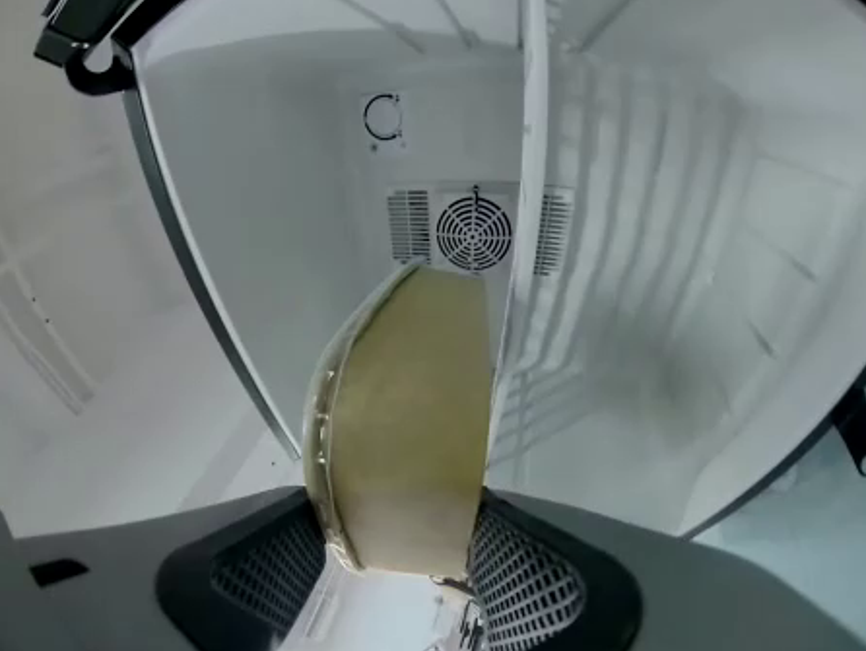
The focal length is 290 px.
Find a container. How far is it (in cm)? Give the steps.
Position in the image: (406, 428)
Opposite edges: (307, 408), (489, 426)
Size in pixels = √((489 − 307)² + (426 − 408)²) = 183 px
Physical size ≈ 4.9 cm
Depth = focal length × physical size / size in pixels = 290 × 4.9 / 183 = 7.8 cm
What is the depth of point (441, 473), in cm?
7.0
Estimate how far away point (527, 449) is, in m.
0.283
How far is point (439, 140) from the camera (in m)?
0.247
